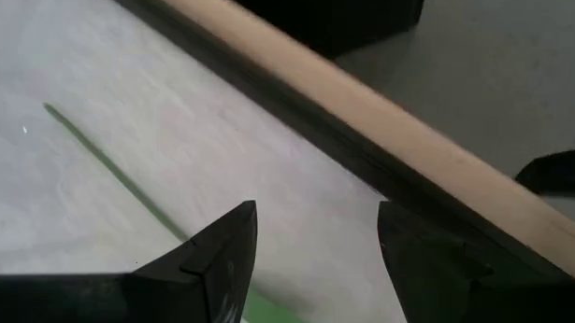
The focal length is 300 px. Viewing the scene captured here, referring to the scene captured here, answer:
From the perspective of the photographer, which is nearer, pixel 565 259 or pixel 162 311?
pixel 162 311

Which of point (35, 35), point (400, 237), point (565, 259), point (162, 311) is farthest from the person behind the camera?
point (35, 35)

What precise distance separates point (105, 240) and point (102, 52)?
0.465 feet

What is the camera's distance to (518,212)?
13.5 centimetres

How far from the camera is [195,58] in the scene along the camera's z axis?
0.202 metres

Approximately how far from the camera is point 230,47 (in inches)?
7.12

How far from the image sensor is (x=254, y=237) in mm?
97

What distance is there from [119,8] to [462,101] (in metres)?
0.876

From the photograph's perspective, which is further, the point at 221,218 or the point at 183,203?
the point at 183,203

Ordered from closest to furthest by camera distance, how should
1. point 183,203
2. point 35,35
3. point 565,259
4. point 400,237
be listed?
point 400,237 → point 565,259 → point 183,203 → point 35,35

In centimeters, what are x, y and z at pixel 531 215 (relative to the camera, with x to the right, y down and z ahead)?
(11.1, 2.4, 13.4)

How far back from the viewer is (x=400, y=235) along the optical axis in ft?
0.281

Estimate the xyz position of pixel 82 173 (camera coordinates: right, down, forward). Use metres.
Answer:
(-0.156, 0.009, 0.229)

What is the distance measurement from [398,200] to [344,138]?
4.3 cm

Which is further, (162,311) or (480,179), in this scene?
(480,179)

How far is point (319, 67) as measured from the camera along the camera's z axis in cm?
17.1

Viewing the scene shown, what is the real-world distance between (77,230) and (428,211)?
24.4 cm

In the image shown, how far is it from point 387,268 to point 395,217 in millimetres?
19

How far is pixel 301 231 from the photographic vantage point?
0.175 metres

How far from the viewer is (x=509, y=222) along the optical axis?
134 millimetres

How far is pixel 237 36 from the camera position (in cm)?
18.1

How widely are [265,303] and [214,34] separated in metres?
0.165

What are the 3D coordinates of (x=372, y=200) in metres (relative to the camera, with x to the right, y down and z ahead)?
(0.046, 0.021, 0.162)
